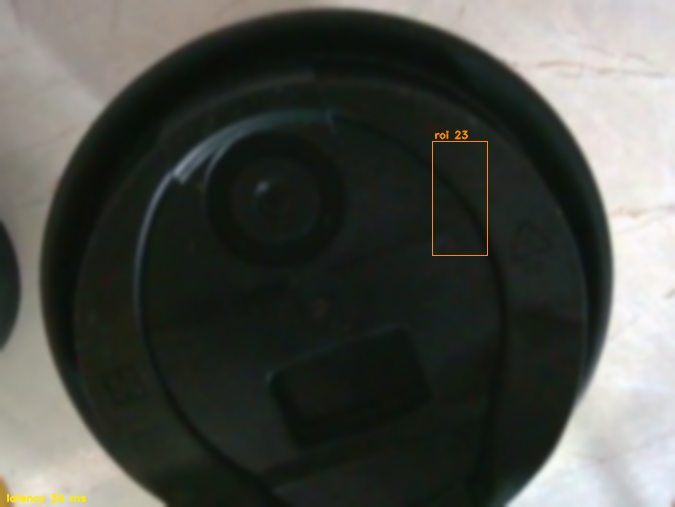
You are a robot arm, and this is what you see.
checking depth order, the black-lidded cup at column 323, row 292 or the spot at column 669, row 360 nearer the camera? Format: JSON {"answer": "black-lidded cup at column 323, row 292"}
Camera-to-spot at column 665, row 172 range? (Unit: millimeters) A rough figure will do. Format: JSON {"answer_mm": 212}
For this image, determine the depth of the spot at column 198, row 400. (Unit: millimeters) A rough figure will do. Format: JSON {"answer_mm": 95}
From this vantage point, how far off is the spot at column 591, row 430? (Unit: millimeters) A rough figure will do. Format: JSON {"answer_mm": 238}
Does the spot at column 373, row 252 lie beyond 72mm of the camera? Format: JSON {"answer": true}
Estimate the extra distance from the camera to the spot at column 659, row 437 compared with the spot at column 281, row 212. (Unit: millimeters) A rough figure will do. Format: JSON {"answer_mm": 153}
